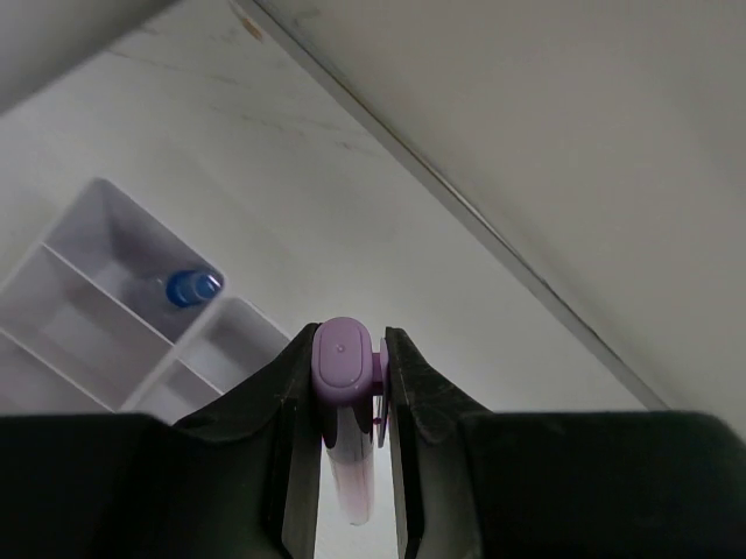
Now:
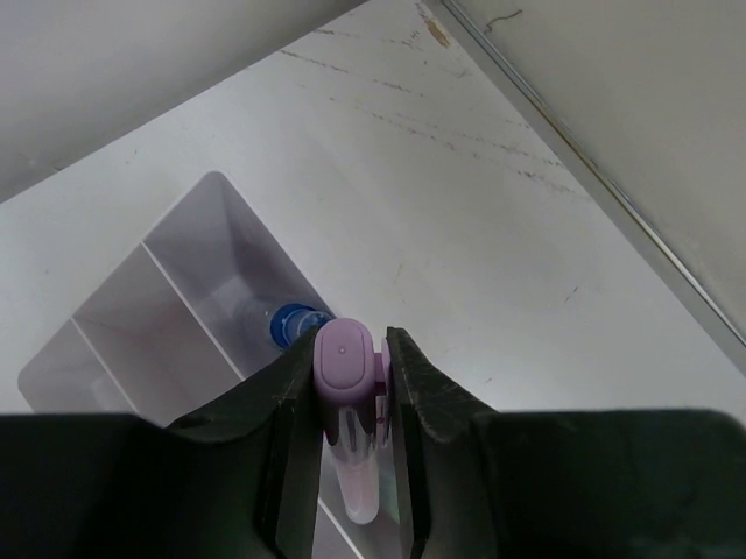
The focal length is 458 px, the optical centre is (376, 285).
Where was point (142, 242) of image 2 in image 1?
[43, 243]
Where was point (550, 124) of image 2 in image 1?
[357, 101]
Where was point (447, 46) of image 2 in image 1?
[261, 39]
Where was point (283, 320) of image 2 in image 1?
[175, 286]
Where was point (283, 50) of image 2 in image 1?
[113, 52]
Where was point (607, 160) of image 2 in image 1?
[403, 127]
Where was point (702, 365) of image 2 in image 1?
[483, 268]
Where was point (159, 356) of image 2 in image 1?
[58, 342]
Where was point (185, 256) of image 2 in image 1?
[75, 250]
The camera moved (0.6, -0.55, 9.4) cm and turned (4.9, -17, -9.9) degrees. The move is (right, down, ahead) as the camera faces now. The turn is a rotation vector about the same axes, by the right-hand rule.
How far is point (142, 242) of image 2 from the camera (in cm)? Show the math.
Same point in image 1: (43, 243)
Lens distortion: small
With the camera's turn undone = (43, 243) rotated by (-4.9, 17, 9.9) degrees = (226, 248)
Shift in x = 226 − 142 = 84 px
Pixels from centre = 226 − 376 = -150 px
Depth = (focal length × move right − pixels from centre × move ahead) ÷ shift = (458 × 0.6 − (-150) × 9.4) ÷ 84 = (274.8 − (-1410)) ÷ 84 = 1684.8 ÷ 84 = 20.1 cm
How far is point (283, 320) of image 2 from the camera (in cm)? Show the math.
Same point in image 1: (175, 286)
Lens distortion: small
With the camera's turn undone = (175, 286) rotated by (-4.9, 17, 9.9) degrees = (321, 303)
Shift in x = 321 − 283 = 38 px
Pixels from centre = 321 − 376 = -55 px
Depth = (focal length × move right − pixels from centre × move ahead) ÷ shift = (458 × 0.6 − (-55) × 9.4) ÷ 38 = (274.8 − (-517)) ÷ 38 = 791.8 ÷ 38 = 20.8 cm
